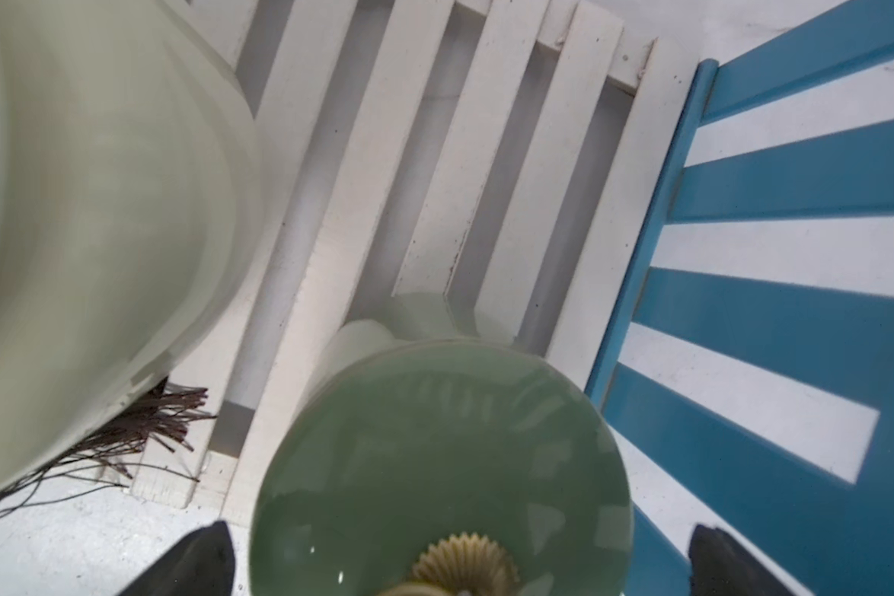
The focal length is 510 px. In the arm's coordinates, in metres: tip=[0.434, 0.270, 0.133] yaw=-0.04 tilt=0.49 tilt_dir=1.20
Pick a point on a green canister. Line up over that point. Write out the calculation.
Green canister: pixel (435, 442)
Spot straight below the gripper: (464, 559)
Error right in the image ≈ -0.006 m
Error up in the image ≈ 0.021 m
Image right, in the arm's axes = (cos(yaw), sin(yaw)) = (cos(-0.04), sin(-0.04)) = (0.999, -0.040)
Image up, in the arm's axes = (-sin(yaw), cos(yaw)) = (0.040, 0.999)
Move = error right × image right + error up × image up = -0.006 × (0.999, -0.040) + 0.021 × (0.040, 0.999) = (-0.005, 0.021) m
Target = tip + move = (0.434, 0.270) + (-0.005, 0.021) = (0.429, 0.291) m
Distance to move = √((-0.005)² + 0.021²) = 0.022 m
Lined up before moving (within 0.02 m)? 0.022 ≥ 0.02, so no
